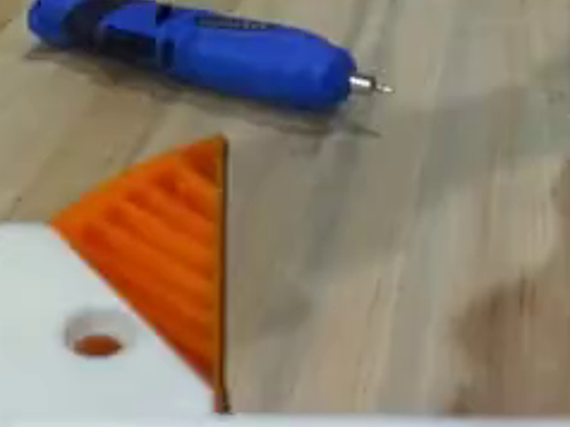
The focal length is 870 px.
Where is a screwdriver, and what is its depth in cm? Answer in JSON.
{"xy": [247, 58], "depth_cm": 49.0}
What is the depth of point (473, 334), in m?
0.37
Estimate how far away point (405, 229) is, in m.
0.43
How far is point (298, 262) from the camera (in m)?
0.40
